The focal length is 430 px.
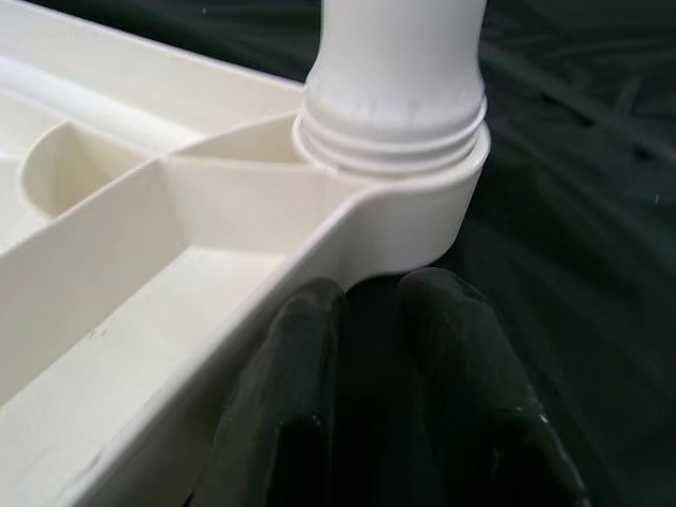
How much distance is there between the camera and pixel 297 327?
0.222 feet

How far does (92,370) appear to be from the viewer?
0.120 metres

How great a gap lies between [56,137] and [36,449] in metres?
0.098

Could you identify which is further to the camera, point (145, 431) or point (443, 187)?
point (443, 187)

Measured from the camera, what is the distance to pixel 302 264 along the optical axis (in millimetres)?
94

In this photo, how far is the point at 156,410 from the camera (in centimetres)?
6.6

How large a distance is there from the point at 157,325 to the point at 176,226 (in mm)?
34

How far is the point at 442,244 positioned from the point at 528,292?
0.097 ft

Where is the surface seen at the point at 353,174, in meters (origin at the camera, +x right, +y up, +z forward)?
(0.004, 0.019, 0.109)

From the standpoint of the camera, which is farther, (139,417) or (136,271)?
(136,271)

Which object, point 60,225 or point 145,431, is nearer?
point 145,431

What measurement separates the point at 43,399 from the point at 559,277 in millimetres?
154

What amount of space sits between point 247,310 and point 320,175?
49mm

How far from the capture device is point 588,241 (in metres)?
0.138

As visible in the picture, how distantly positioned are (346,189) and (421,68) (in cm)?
3.4

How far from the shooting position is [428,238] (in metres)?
0.124

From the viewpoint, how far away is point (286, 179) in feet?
0.403

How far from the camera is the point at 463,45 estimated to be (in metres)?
0.100

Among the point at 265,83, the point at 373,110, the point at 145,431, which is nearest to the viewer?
the point at 145,431

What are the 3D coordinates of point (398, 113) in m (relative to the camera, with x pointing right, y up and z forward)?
(0.014, 0.032, 0.102)

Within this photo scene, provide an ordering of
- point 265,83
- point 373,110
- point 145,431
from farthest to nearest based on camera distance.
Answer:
point 265,83 → point 373,110 → point 145,431

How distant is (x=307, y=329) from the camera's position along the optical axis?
0.222ft

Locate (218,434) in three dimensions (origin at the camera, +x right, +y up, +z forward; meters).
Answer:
(-0.017, -0.027, 0.061)
